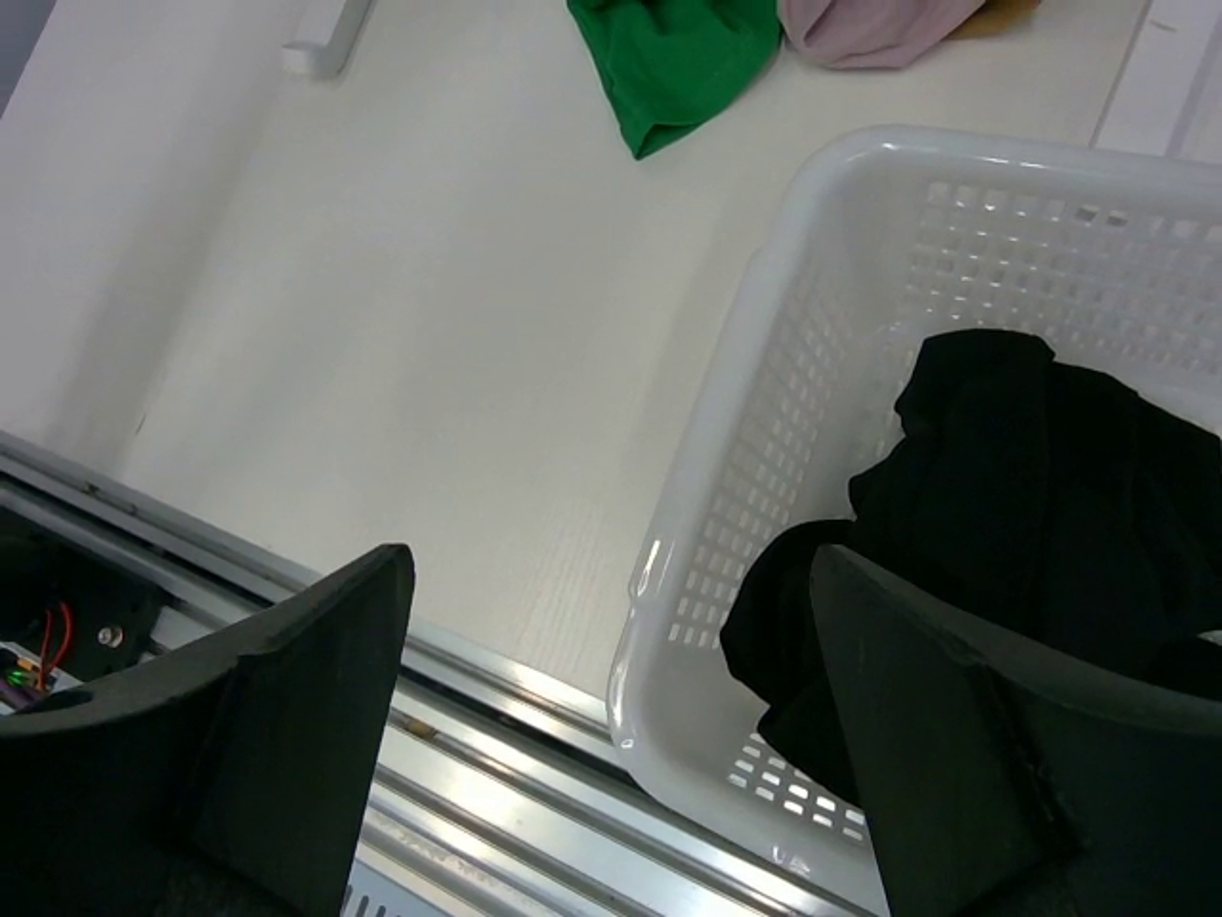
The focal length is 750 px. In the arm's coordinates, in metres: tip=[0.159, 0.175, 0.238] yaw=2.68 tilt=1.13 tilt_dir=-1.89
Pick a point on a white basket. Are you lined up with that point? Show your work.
White basket: pixel (764, 383)
Going straight down, the gripper lands at: (742, 607)
Offset right in the image ≈ 0.018 m
Offset up in the image ≈ 0.084 m
Image right, in the arm's axes = (cos(yaw), sin(yaw)) = (cos(2.68), sin(2.68)) = (-0.895, 0.445)
Image up, in the arm's axes = (-sin(yaw), cos(yaw)) = (-0.445, -0.895)
Move = offset right × image right + offset up × image up = 0.018 × (-0.895, 0.445) + 0.084 × (-0.445, -0.895) = (-0.053, -0.067) m
Goal = tip + move = (0.159, 0.175) + (-0.053, -0.067) = (0.106, 0.108) m
Distance to move = √((-0.053)² + (-0.067)²) = 0.085 m
Lined up (within 0.02 m)? 0.085 ≥ 0.02, so no
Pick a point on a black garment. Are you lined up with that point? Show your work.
Black garment: pixel (1041, 507)
Going straight down, the gripper lands at: (742, 607)
Offset right in the image ≈ 0.104 m
Offset up in the image ≈ 0.025 m
Image right, in the arm's axes = (cos(yaw), sin(yaw)) = (cos(2.68), sin(2.68)) = (-0.895, 0.445)
Image up, in the arm's axes = (-sin(yaw), cos(yaw)) = (-0.445, -0.895)
Move = offset right × image right + offset up × image up = 0.104 × (-0.895, 0.445) + 0.025 × (-0.445, -0.895) = (-0.104, 0.024) m
Goal = tip + move = (0.159, 0.175) + (-0.104, 0.024) = (0.055, 0.199) m
Distance to move = √((-0.104)² + 0.024²) = 0.107 m
Lined up (within 0.02 m)? 0.107 ≥ 0.02, so no
